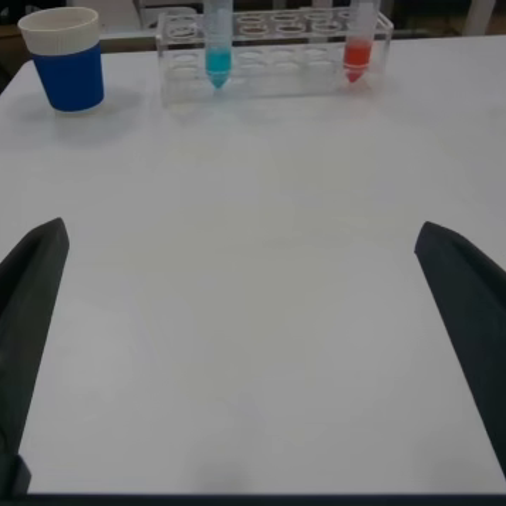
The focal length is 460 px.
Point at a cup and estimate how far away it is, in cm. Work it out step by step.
Location: (77, 84)
Edge pixels: (34, 61), (100, 57)
Size in pixels = sqrt((100 - 34)**2 + (61 - 57)**2) = 66 px
Physical size ~ 6.4 cm
Distance = focal length * physical size / size in pixels = 460 * 6.4 / 66 = 44.6 cm
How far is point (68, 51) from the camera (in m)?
0.433
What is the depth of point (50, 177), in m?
0.402
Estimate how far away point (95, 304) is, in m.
0.294
